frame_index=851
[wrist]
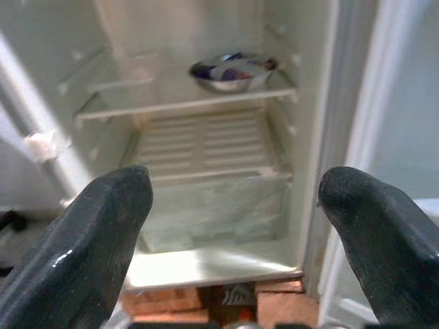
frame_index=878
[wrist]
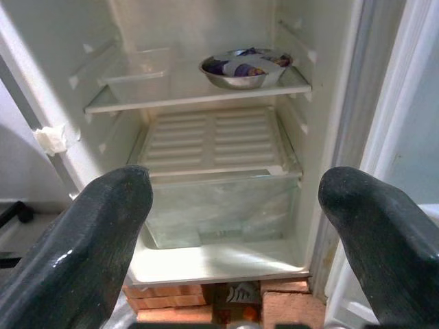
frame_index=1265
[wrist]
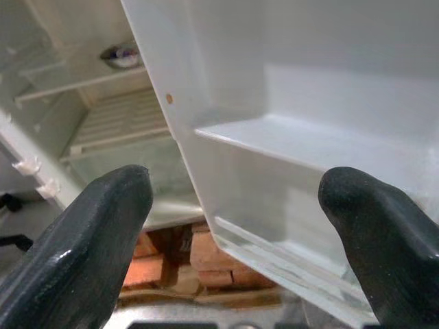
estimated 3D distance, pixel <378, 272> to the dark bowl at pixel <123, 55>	64.4 centimetres
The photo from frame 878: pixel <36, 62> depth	37.2 centimetres
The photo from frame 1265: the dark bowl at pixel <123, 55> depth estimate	60.2 centimetres
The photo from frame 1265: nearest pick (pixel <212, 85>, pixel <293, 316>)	Pixel <212, 85>
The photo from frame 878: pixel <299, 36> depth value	48.8 centimetres
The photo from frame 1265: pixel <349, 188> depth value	8.7 centimetres
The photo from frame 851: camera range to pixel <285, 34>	49.4 centimetres
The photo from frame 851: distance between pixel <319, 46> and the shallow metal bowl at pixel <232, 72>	17.0 centimetres
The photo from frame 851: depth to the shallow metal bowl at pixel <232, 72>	48.3 centimetres
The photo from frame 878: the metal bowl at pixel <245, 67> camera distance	47.1 centimetres
